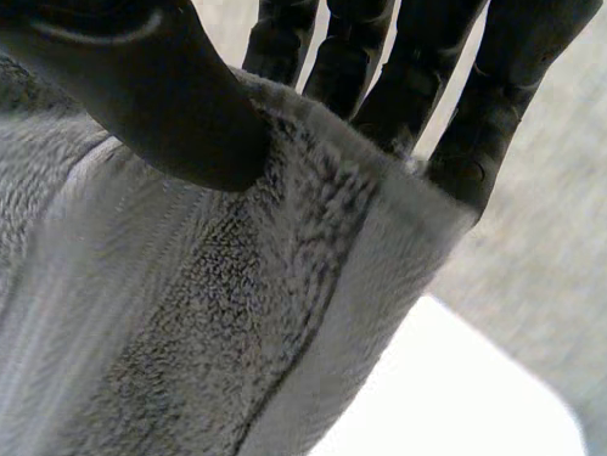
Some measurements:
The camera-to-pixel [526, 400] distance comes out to 60 centimeters.
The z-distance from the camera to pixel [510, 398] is 58 centimeters.
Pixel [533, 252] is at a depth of 62 centimeters.
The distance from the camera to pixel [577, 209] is 58 centimeters.
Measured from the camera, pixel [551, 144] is 58 centimeters away.
